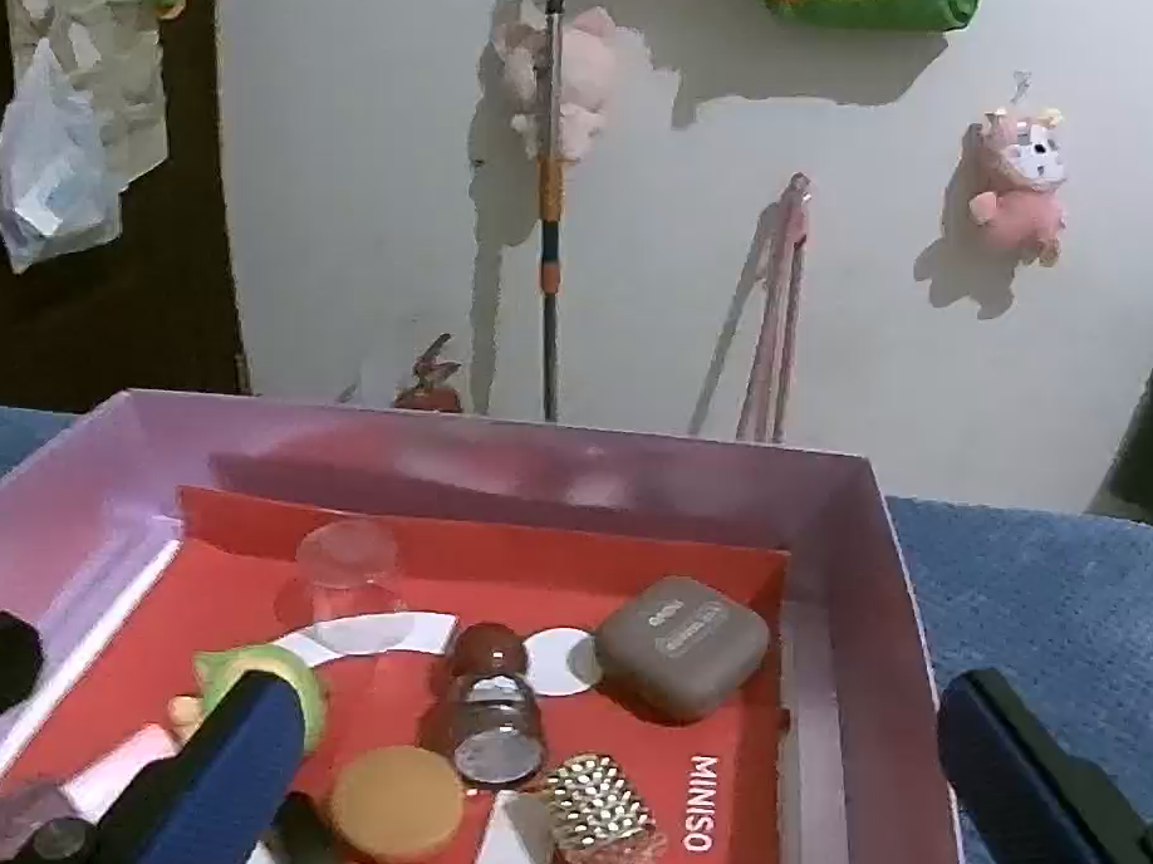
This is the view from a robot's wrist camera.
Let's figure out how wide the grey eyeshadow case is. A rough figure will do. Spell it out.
Forty-six millimetres
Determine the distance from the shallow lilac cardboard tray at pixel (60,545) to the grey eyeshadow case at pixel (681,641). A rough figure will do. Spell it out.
Two hundred fifty-two millimetres
